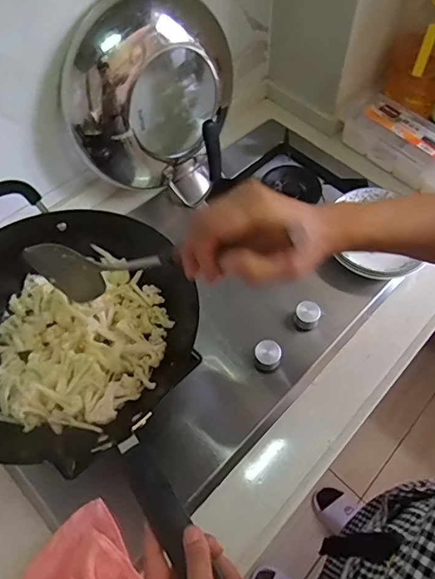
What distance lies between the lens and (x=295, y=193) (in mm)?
788

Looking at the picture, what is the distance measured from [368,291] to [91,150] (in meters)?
0.507

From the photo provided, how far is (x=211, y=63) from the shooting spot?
2.400 feet

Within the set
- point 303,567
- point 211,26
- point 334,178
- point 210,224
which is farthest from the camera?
point 303,567

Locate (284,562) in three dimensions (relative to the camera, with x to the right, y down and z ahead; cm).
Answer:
(17.4, 68.8, 117.7)

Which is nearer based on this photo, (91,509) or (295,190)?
(91,509)

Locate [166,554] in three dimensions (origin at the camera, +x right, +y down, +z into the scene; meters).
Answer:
(-0.041, 0.224, 0.404)

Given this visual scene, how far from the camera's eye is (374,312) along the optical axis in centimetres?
67.0

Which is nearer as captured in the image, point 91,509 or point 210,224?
point 210,224

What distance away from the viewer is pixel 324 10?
1083 millimetres

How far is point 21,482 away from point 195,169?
1.909 ft

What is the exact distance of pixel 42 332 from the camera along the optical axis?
60.2 cm

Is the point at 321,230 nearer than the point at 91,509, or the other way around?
the point at 321,230

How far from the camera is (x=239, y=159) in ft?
3.092

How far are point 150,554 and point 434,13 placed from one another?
2.941 feet

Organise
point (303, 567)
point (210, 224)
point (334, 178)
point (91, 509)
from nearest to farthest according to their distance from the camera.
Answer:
1. point (210, 224)
2. point (91, 509)
3. point (334, 178)
4. point (303, 567)

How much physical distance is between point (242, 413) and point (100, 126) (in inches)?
21.23

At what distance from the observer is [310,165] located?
32.71 inches

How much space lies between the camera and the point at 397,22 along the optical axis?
0.766 m

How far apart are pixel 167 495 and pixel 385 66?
0.823 metres

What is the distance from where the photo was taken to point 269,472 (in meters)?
0.955

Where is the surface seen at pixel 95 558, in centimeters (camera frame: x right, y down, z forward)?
(-13.1, 29.3, 53.1)

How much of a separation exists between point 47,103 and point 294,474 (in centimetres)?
82.8
